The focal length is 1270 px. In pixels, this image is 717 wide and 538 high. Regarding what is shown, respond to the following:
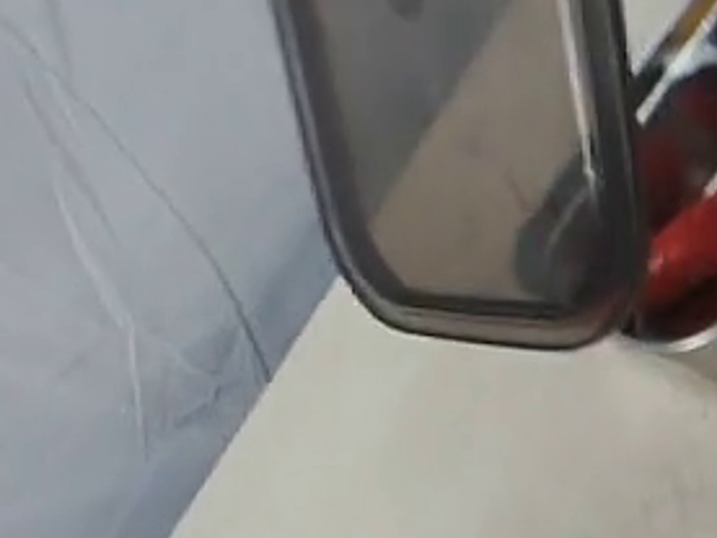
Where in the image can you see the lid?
(451, 76)

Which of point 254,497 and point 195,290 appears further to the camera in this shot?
point 195,290

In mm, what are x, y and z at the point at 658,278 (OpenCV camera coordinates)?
(123, 4, 531)

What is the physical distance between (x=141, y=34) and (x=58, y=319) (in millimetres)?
180

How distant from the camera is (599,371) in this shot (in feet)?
1.830

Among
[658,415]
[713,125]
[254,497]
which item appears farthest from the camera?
[254,497]

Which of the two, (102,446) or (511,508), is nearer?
(511,508)

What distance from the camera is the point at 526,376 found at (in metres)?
0.594

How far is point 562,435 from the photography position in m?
0.549

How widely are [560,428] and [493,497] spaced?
0.140 feet

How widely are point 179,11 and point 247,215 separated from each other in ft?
0.440

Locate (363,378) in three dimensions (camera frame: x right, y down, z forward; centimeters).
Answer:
(0.3, 6.1, 70.5)

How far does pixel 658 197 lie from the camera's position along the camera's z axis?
560 mm

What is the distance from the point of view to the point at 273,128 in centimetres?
82.5

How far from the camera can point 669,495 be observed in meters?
0.483

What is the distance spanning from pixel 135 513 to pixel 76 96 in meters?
0.265

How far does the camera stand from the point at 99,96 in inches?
30.21

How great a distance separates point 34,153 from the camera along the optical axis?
752 mm
